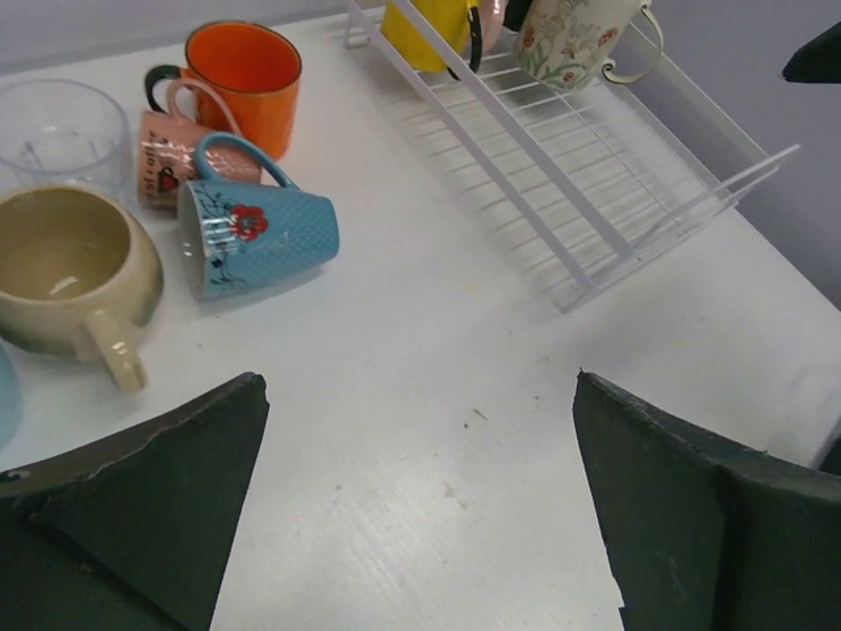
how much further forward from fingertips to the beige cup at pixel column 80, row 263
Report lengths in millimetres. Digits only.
168
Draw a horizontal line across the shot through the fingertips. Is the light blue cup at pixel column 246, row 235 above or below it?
above
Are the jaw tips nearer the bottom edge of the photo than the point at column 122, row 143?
yes
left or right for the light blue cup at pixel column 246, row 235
left
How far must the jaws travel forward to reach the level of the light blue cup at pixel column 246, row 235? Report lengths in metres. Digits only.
0.18
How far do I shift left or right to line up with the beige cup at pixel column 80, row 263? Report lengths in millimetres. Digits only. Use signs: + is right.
-234
